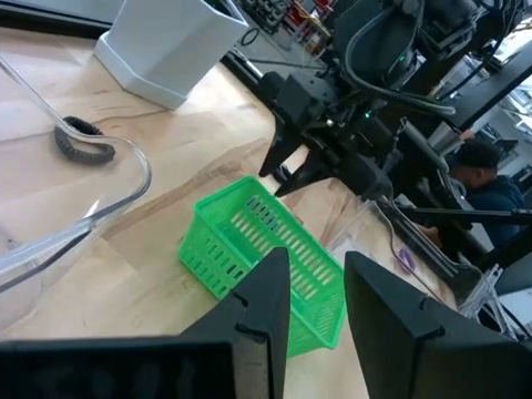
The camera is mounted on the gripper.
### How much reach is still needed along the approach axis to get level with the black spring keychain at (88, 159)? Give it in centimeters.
19.7 cm

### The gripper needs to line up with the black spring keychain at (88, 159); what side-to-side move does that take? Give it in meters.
0.179 m to the left

